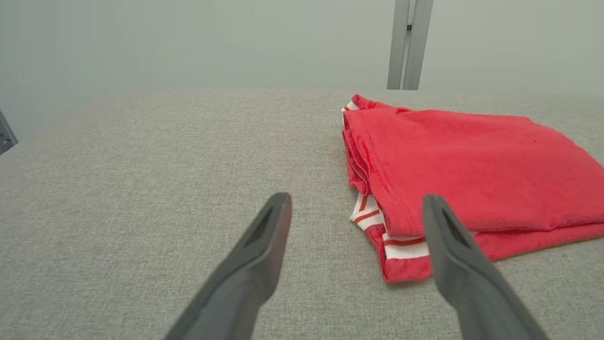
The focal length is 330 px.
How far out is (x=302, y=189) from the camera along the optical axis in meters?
0.27

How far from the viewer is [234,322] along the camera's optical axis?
67 millimetres

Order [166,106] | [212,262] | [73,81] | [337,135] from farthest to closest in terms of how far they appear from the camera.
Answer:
[73,81] > [166,106] > [337,135] > [212,262]

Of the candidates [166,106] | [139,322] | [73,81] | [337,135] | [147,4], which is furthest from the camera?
[73,81]

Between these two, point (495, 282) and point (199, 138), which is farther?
point (199, 138)

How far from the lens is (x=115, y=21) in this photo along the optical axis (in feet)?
2.52

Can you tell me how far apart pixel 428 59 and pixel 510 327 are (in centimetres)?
78.5

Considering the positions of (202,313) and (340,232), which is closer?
(202,313)

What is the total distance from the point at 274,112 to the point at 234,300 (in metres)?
0.35

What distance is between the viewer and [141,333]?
0.19 meters

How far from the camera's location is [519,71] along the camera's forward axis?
2.412 feet

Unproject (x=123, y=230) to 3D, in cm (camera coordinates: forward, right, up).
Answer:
(25.2, -12.9, -4.5)

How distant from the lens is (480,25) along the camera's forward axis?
0.69 m

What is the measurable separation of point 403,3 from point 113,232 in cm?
69.4

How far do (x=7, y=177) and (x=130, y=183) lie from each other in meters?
0.13

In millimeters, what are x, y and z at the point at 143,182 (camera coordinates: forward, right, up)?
(298, -135, -11)

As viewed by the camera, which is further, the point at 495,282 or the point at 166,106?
the point at 166,106

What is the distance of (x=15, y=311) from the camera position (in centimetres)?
20.6

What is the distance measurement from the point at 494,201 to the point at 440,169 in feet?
0.14

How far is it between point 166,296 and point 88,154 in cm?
21.2

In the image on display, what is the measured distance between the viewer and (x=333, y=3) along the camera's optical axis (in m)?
0.71

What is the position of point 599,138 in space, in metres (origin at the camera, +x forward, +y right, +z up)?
(0.324, 0.336, 0.038)

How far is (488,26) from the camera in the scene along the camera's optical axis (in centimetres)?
68.9
